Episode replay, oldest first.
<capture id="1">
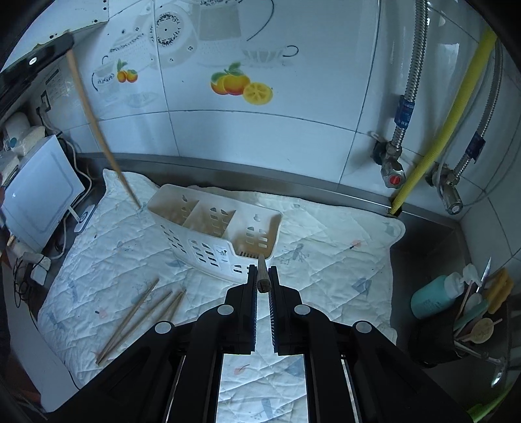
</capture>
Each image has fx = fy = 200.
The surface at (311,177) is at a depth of 353 mm.
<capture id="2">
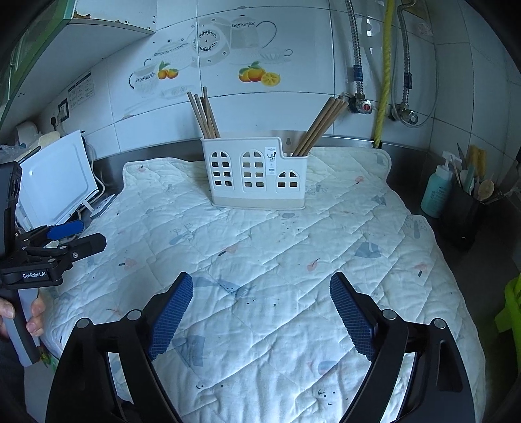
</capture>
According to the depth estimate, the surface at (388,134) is 423 mm from the camera.
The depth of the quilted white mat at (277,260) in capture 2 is 281 mm.
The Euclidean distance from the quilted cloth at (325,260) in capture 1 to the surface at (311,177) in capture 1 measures 162 mm.
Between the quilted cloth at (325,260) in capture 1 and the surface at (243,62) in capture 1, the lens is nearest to the surface at (243,62) in capture 1.
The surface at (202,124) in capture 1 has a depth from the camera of 323 mm.
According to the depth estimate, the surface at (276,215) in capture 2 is 372 mm from the camera.
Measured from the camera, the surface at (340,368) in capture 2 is 148 mm away.
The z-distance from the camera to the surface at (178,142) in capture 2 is 486 mm.
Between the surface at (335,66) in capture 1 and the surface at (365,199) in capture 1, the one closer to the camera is the surface at (335,66) in capture 1.
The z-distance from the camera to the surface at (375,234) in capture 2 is 307 mm.
